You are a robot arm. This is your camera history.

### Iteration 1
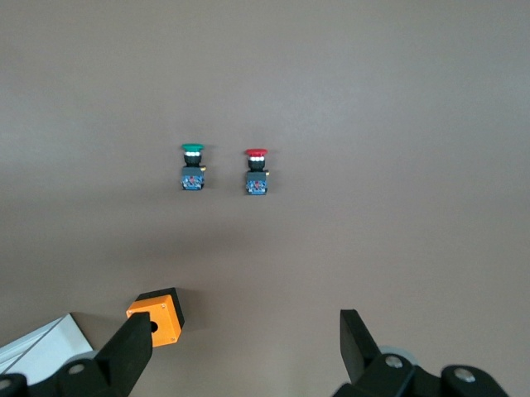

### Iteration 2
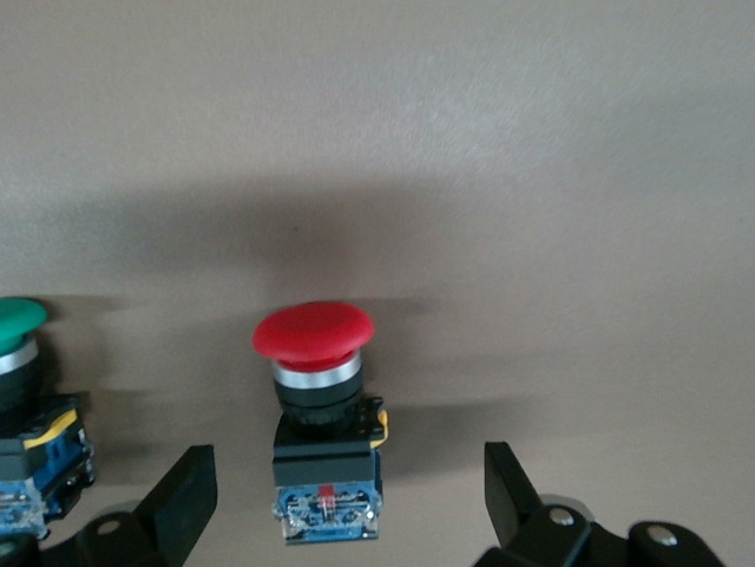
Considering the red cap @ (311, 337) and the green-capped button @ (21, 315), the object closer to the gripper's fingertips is the red cap.
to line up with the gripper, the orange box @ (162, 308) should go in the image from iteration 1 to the right.
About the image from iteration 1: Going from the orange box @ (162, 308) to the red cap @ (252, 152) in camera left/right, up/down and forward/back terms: 16 centimeters right, 27 centimeters up and 1 centimeter back.
